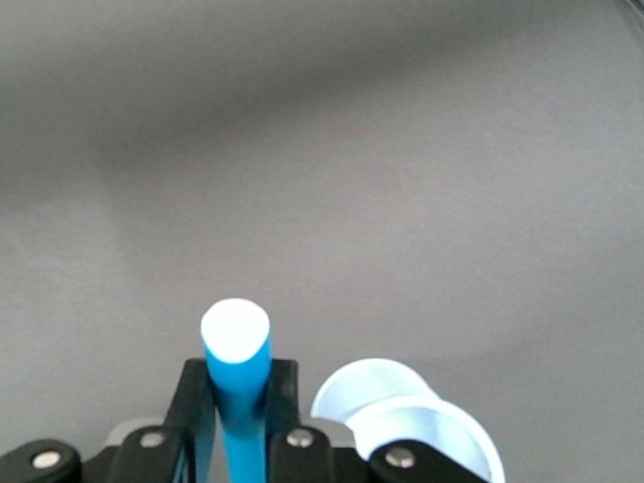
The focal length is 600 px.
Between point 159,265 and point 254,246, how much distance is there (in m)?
0.064

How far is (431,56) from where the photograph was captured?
40.1cm

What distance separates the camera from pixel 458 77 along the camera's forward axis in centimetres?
40.2

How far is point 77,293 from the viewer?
38.0 centimetres

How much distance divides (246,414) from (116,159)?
276 millimetres

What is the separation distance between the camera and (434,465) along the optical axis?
114 millimetres

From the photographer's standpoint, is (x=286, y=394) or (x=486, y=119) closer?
(x=286, y=394)

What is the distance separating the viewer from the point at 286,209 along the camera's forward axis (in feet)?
1.285

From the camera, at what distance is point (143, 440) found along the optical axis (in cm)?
11.9

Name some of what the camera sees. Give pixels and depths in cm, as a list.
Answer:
- blue marker (235,414): 15.4 cm

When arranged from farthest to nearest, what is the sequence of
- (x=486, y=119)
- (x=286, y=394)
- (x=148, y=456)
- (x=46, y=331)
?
(x=486, y=119) > (x=46, y=331) > (x=286, y=394) > (x=148, y=456)

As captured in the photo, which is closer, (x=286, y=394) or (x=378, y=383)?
(x=286, y=394)

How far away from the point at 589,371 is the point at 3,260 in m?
0.389

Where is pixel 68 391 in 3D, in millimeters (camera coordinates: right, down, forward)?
(-164, 97, 379)

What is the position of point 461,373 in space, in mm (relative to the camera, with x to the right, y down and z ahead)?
(89, 84, 399)

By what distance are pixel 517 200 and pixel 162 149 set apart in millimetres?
237

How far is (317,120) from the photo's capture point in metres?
0.394

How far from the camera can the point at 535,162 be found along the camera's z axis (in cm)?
40.5
